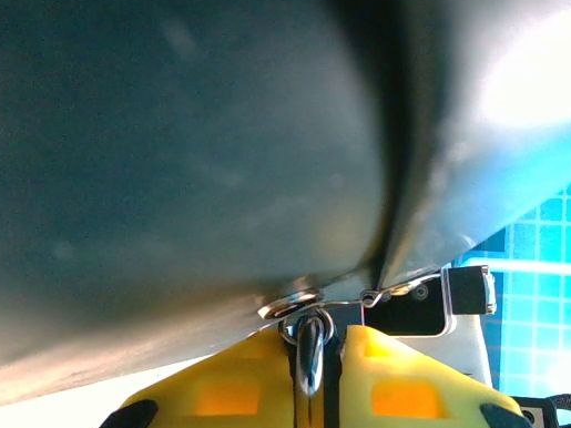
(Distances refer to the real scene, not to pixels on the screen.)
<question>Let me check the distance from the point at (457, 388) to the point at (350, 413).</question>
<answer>2 cm.</answer>
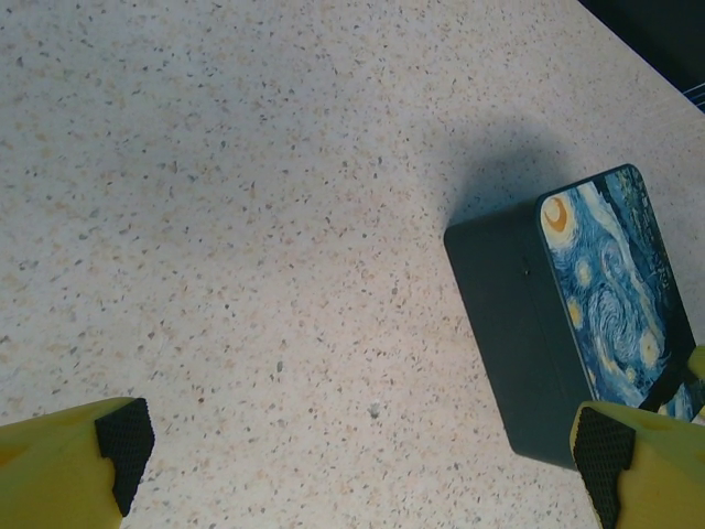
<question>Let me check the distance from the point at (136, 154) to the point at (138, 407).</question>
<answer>15 cm.</answer>
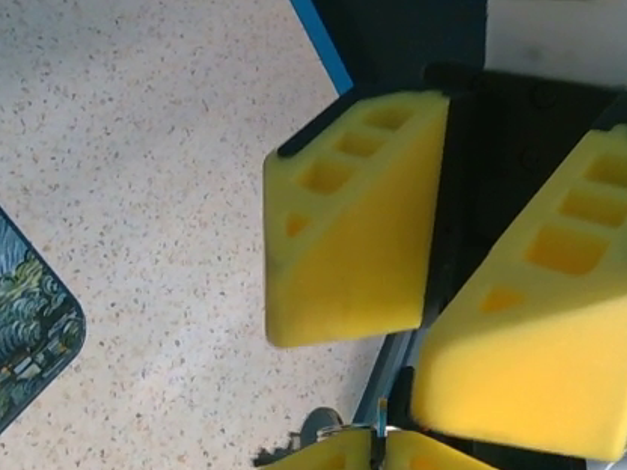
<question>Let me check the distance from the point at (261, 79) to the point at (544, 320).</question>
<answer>44 cm.</answer>
